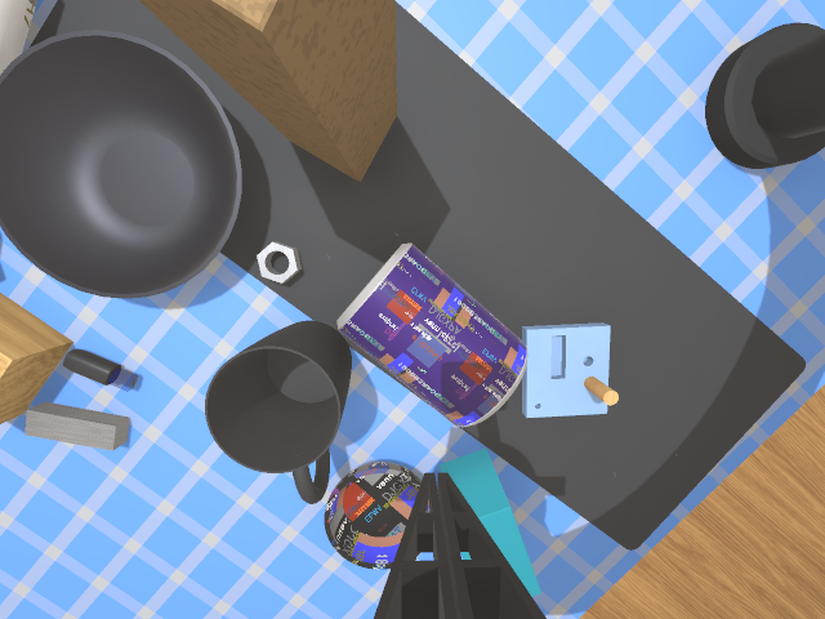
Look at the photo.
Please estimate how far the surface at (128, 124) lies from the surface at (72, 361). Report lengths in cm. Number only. 17.2
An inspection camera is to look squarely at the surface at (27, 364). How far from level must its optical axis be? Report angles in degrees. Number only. 0
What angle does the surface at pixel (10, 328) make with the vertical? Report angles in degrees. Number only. 0
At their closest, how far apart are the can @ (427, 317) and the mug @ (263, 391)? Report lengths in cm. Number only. 0.9
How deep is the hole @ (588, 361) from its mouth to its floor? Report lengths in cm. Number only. 1.0
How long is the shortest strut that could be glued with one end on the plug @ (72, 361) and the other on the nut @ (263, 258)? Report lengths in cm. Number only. 12.5
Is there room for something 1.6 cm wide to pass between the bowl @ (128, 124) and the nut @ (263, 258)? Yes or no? yes
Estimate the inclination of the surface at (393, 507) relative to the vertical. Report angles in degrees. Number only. 90
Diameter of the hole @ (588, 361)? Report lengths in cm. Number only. 0.8
